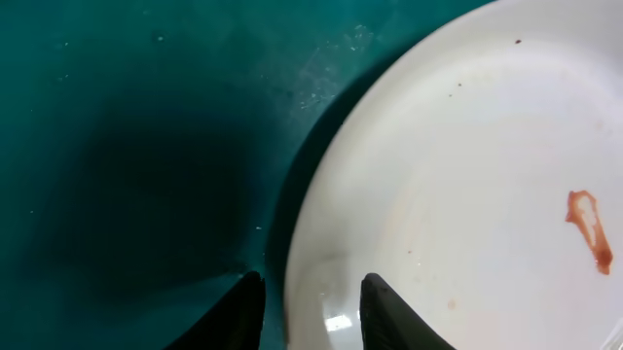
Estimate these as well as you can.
**Please report the distance between the lens and the surface at <234, 164>. A rough figure will do. Reply in plain English.**
The camera is 0.10m from the surface at <234, 164>.

**For this image, determine the depth of the surface at <437, 302>. A rough figure will do. Reply in plain English.**
I'd say 0.12m.

**Range to the surface at <181, 226>? A rough figure will do. Reply in plain English.**
0.10m from the camera.

**From where this photo was taken, how far away is the surface at <287, 49>? A rough figure will do. Reply in plain English.**
Estimated at 0.10m.

**What's the range from the camera to the surface at <168, 81>? A rough figure will do. Reply in plain English.**
Somewhere near 0.10m.

